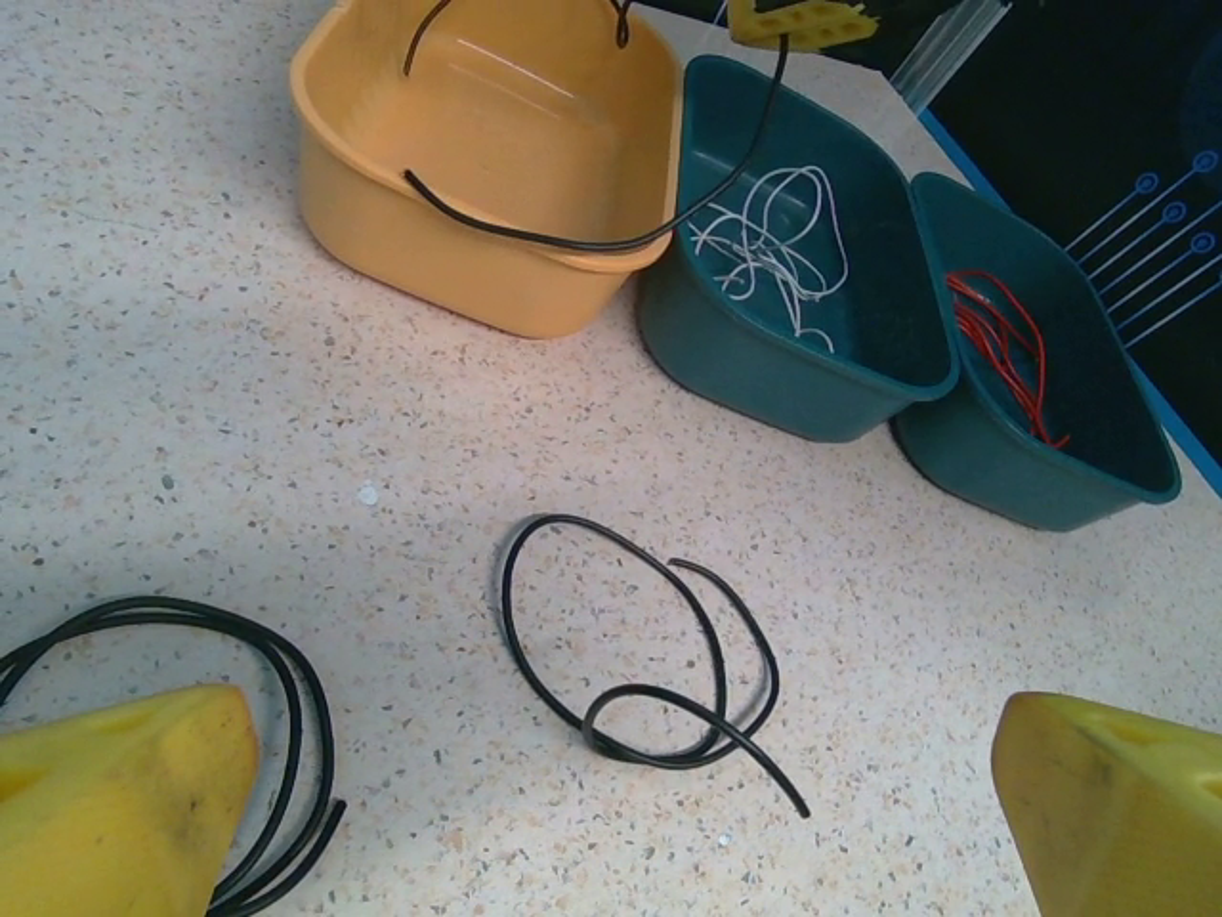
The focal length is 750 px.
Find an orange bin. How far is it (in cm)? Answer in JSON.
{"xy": [541, 125], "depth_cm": 44.2}
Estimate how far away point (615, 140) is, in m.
0.459
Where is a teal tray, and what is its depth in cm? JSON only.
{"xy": [732, 352], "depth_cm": 33.6}
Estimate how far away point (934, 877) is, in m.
0.283
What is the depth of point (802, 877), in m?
0.260
